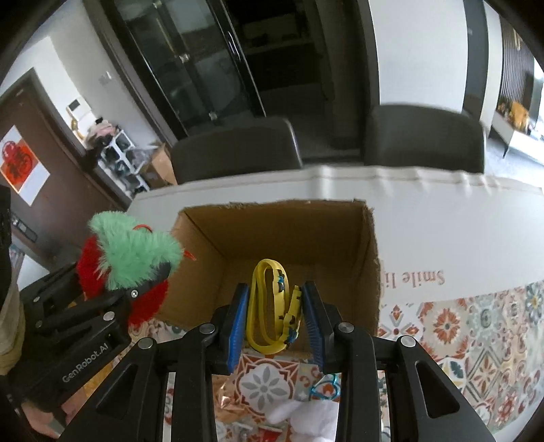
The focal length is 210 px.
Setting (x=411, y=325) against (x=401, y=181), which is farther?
(x=401, y=181)

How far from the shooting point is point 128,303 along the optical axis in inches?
3.57

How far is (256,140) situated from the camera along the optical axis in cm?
45.3

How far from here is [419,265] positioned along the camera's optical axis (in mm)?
282

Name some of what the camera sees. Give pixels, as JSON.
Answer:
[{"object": "patterned mat", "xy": [476, 323]}, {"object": "yellow soft strap toy", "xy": [272, 303]}]

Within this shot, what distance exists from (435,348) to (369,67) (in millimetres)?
1205

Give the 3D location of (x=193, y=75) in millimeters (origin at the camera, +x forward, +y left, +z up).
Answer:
(1010, 539, 1049)

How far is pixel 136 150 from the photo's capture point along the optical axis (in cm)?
132.6

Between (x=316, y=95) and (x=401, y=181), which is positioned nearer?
(x=401, y=181)

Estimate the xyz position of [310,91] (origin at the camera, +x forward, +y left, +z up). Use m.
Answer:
(2.318, -0.474, 1.915)

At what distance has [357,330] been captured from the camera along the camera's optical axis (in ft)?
0.235

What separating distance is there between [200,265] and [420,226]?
0.381 meters

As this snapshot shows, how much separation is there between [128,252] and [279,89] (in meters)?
3.280

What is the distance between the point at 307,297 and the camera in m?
0.101

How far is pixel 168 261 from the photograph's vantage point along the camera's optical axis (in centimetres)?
11.7

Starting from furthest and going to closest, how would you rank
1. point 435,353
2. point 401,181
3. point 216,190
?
point 216,190
point 401,181
point 435,353

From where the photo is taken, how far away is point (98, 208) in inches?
57.76

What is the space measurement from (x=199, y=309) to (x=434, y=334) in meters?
0.361
